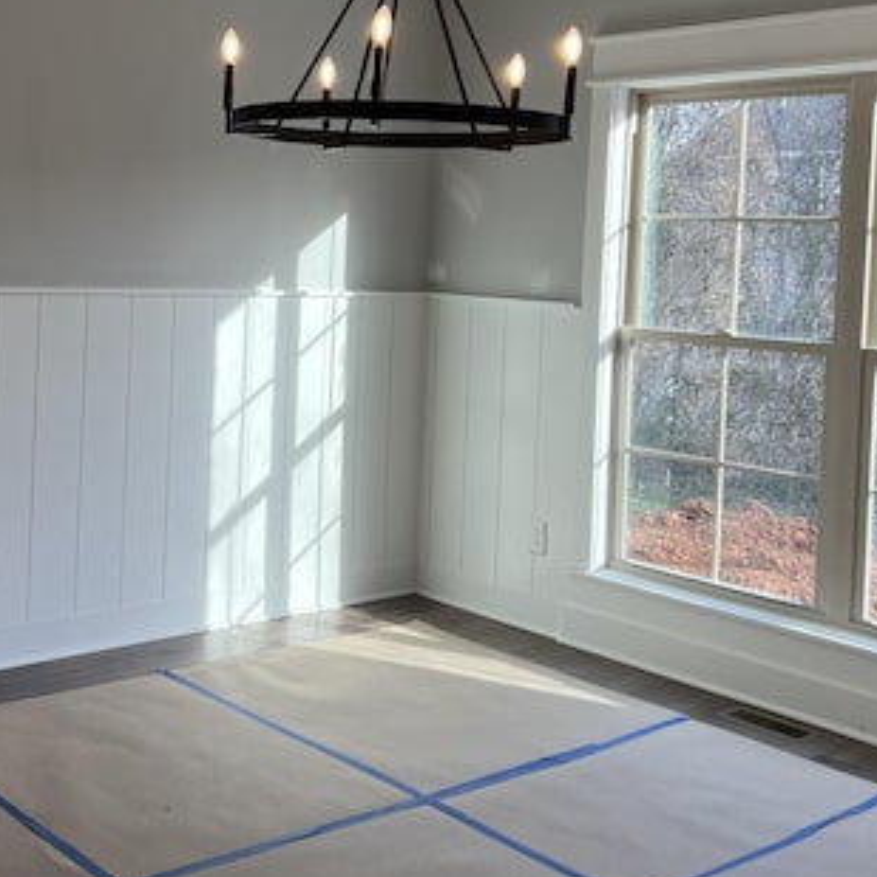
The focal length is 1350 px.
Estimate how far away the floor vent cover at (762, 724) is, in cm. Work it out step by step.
Endpoints: (722, 708), (811, 737)
Physical size ≈ 27.5 cm
Size in the image = √((811 - 722)² + (737 - 708)²) = 94 px
Depth = focal length · physical size / size in the image = 1350 · 27.5 / 94 = 394.9 cm
